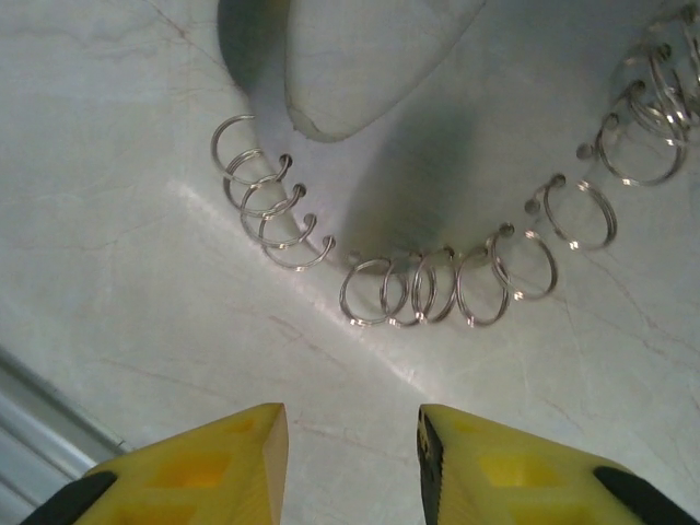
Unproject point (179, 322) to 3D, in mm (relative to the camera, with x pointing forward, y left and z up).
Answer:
(160, 62, -22)

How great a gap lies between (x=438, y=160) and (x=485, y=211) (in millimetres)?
21

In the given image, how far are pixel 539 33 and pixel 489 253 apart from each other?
62 mm

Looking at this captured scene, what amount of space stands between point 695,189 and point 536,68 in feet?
0.183

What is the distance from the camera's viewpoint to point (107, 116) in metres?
0.144

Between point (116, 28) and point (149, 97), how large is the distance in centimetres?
2.3

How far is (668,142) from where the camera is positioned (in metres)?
0.117

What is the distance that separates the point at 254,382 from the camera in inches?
6.36

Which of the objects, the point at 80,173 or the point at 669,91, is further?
the point at 80,173

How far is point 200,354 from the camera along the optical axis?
0.534ft

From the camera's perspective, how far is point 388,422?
0.512 ft

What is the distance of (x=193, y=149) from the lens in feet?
0.465

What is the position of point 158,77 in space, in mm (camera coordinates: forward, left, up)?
(137, 60, 60)

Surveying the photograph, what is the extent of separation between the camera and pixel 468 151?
12.7 centimetres

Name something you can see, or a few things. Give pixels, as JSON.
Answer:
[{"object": "keyring", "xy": [427, 287]}]

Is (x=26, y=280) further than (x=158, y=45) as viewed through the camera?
Yes

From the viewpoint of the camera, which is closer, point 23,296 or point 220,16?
point 220,16

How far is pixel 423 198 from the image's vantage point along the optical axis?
0.133m
